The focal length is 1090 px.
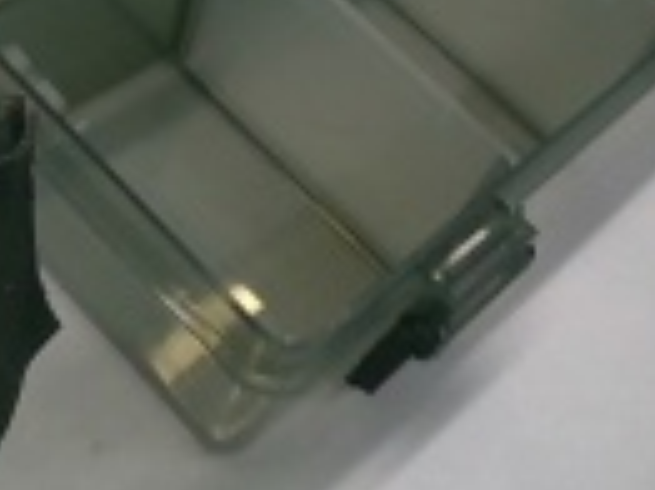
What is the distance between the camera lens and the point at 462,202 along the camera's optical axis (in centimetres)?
16.6

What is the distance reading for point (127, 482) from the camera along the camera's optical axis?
0.530 ft

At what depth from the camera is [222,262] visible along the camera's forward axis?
18.3cm

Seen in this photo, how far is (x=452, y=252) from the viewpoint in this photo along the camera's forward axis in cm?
15.2

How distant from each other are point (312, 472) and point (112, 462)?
0.031 metres

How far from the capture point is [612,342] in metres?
0.199

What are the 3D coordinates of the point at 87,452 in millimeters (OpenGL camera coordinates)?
(-36, -31, -162)

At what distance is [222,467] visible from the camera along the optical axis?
0.167 m

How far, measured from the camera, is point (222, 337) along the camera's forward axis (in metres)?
0.132

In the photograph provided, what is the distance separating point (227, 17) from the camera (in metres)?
0.183

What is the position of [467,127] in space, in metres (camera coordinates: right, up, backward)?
(0.020, 0.017, -0.157)

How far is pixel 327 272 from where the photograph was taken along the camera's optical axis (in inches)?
7.39

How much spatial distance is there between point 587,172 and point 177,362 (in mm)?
101

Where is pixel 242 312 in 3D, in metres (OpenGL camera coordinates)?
(-0.010, -0.008, -0.130)

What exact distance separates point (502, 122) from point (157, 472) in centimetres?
9.9
